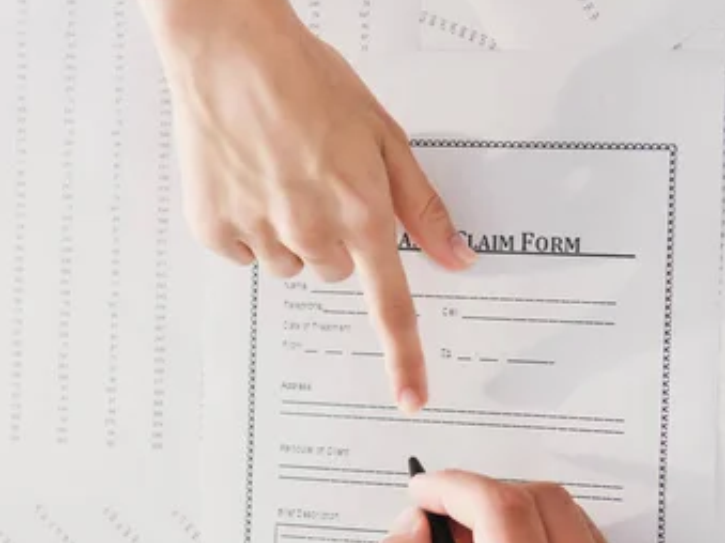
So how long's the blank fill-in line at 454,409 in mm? 140
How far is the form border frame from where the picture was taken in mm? 771
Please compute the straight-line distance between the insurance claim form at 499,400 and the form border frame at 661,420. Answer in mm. 67
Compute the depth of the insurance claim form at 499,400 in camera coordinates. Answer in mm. 782
